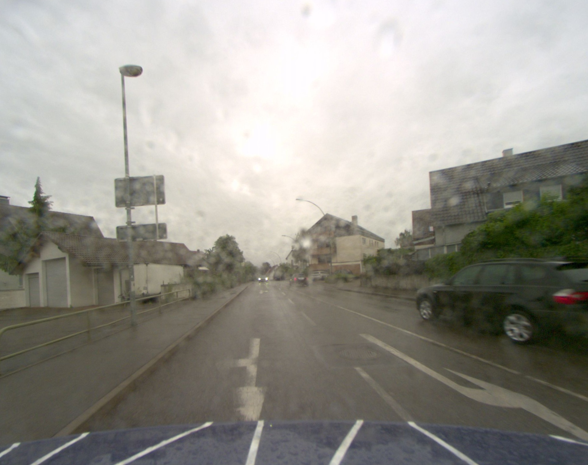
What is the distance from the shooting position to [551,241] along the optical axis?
34.7 ft

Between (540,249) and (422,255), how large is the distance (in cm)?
683

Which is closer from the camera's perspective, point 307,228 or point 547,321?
point 547,321

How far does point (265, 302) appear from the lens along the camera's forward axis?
15480 millimetres

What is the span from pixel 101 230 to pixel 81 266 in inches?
748

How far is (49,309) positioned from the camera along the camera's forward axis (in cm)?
1720

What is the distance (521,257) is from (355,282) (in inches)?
728

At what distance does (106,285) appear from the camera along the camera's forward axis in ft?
59.0

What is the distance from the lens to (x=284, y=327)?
8.51 metres

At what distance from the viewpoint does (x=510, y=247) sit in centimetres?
1188

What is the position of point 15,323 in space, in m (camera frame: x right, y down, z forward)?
(-13.54, 4.33, 12.35)

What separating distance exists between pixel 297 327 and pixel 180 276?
13.1 meters

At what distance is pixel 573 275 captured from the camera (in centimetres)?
526

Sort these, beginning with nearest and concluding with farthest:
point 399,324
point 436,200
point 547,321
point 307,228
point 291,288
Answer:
point 547,321 < point 399,324 < point 436,200 < point 291,288 < point 307,228

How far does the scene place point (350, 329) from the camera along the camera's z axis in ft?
26.0

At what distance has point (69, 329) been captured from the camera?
912 centimetres

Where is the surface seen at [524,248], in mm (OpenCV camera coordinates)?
(8024, 679, 11350)

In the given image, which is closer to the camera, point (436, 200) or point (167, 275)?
point (167, 275)

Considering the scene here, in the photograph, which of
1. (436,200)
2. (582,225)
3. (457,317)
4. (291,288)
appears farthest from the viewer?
(291,288)

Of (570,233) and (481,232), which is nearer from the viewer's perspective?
(570,233)

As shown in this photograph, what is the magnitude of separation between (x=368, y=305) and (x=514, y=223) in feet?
19.2

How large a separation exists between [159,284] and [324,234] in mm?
36838

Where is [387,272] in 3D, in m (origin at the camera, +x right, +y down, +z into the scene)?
(6.28, 2.82, 20.72)
